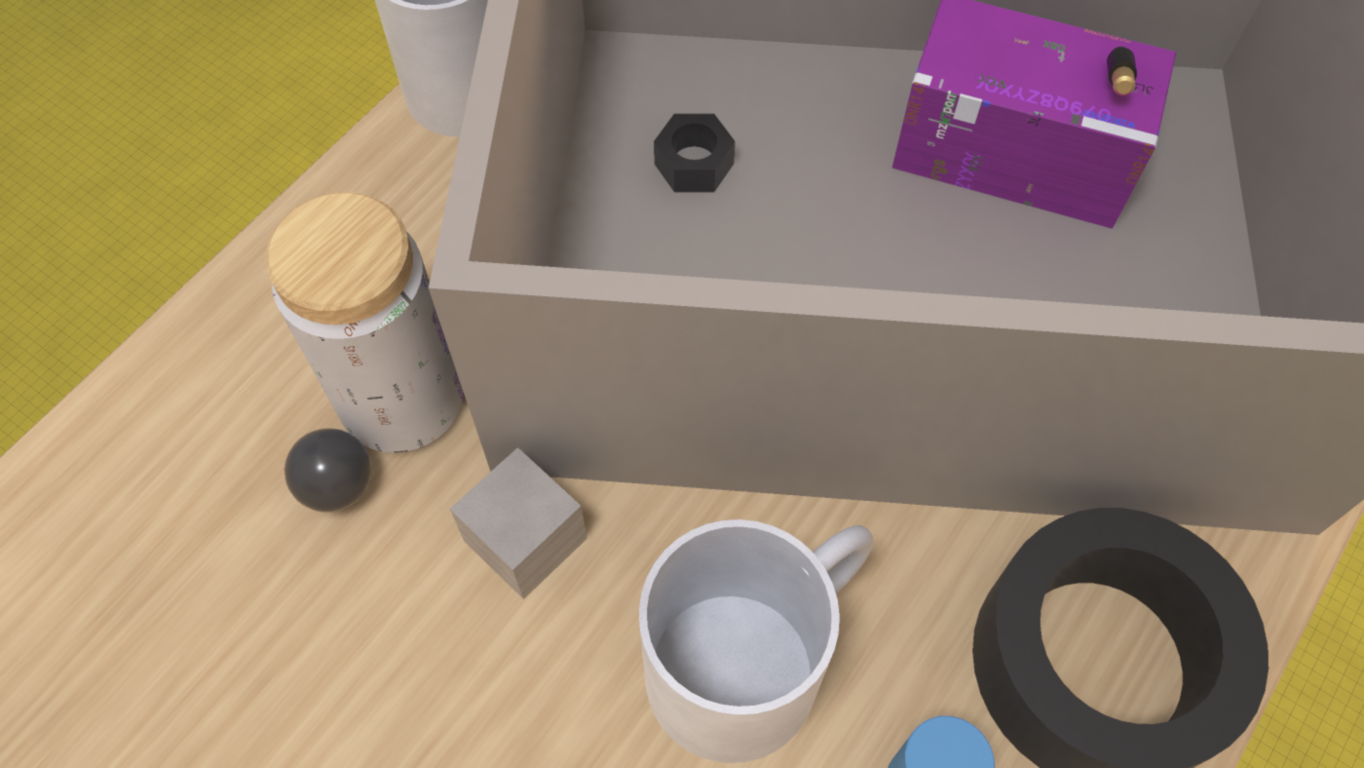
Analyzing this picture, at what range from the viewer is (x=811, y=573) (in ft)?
1.641

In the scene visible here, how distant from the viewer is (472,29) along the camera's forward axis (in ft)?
2.100

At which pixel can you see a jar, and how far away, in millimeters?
(365, 319), 509 millimeters

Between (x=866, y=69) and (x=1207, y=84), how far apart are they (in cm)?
19.7

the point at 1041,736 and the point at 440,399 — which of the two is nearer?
the point at 1041,736

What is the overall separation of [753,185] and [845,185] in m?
0.051

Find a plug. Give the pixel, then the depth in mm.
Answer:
(1121, 70), 607 mm

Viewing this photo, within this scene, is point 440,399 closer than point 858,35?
Yes

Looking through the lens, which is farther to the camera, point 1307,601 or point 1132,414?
point 1307,601

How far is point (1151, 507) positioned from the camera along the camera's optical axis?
0.583 m

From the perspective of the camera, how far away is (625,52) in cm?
73.3

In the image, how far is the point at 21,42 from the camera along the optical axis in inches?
77.44

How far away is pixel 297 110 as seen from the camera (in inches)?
74.93

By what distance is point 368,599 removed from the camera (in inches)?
22.87

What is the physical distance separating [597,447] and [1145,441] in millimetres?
239

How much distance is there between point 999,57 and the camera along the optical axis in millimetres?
638

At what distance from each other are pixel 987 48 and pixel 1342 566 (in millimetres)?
1211

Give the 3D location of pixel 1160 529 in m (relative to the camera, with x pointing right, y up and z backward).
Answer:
(0.210, -0.064, -0.546)

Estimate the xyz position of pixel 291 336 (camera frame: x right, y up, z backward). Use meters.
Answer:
(-0.203, 0.025, -0.647)
